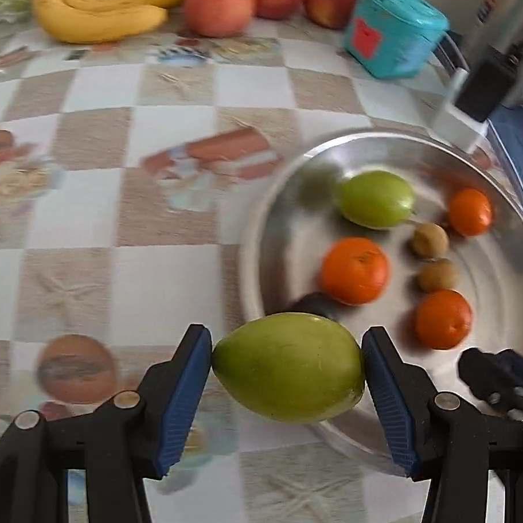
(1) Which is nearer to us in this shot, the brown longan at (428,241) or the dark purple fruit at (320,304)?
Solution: From the camera's viewpoint, the closer of the brown longan at (428,241) and the dark purple fruit at (320,304) is the dark purple fruit.
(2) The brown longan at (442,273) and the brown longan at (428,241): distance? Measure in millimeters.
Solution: The estimated distance from the brown longan at (428,241) to the brown longan at (442,273) is 26 millimeters.
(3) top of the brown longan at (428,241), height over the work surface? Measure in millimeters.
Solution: Measured up from the work surface, the highest point of the brown longan at (428,241) is at 22 millimeters.
